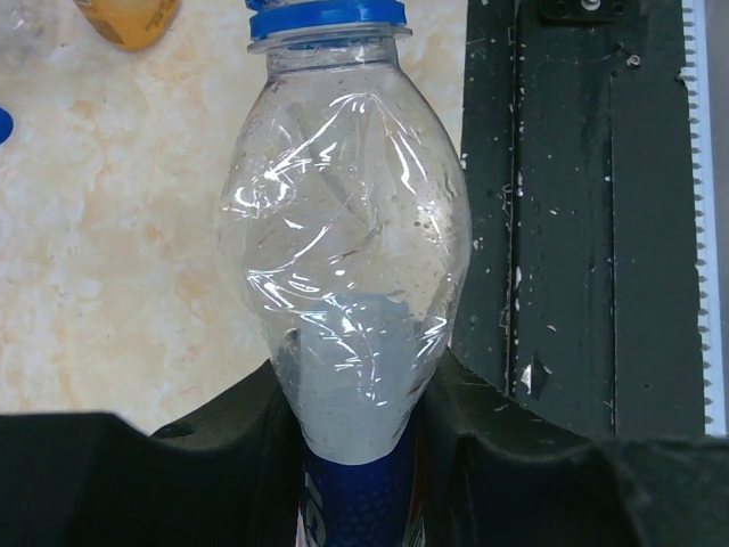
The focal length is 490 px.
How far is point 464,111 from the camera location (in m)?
0.351

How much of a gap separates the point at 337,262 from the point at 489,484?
43mm

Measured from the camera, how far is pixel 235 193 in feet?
0.308

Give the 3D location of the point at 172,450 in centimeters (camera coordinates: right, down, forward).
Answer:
(-1.6, 1.5, 4.2)

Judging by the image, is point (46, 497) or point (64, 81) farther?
point (64, 81)

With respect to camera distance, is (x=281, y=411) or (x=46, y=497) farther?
(x=281, y=411)

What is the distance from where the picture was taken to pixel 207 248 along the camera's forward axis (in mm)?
335

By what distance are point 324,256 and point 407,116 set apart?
0.032 m

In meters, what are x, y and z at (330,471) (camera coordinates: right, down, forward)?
(-0.007, 0.039, 0.097)

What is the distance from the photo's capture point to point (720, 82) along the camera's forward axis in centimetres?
34.1

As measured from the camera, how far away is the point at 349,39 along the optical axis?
0.094m

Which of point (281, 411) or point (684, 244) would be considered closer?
point (281, 411)

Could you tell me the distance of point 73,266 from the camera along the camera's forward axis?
337mm

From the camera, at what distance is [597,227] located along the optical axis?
32.5 centimetres

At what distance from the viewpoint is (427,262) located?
0.091 metres

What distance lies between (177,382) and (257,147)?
265 millimetres

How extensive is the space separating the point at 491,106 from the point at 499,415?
31.1 cm

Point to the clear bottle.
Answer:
[345, 262]
